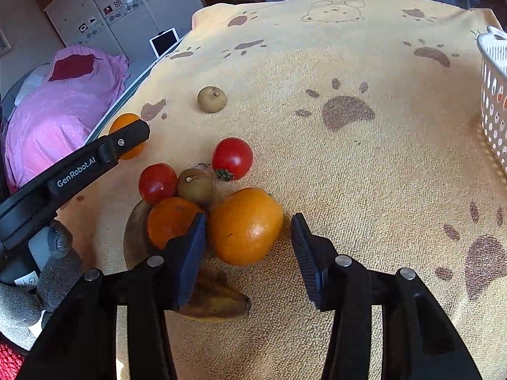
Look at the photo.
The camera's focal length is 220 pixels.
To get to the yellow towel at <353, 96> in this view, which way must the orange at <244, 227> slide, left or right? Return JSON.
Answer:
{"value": "right"}
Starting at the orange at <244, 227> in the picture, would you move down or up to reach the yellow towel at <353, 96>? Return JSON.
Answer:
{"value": "up"}
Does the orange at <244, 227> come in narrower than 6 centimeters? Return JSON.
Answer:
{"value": true}
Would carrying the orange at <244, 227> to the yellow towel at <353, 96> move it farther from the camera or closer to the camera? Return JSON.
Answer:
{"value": "farther"}
